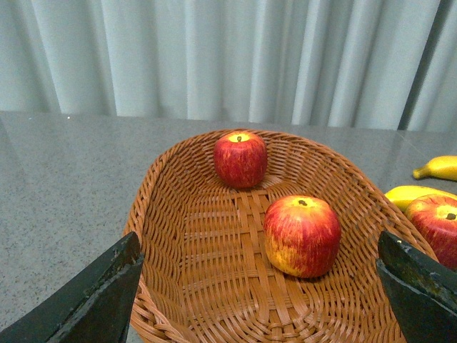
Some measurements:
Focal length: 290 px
- Q: how far are the fingertips from the apple basket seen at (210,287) (cm)? Number only.
= 16
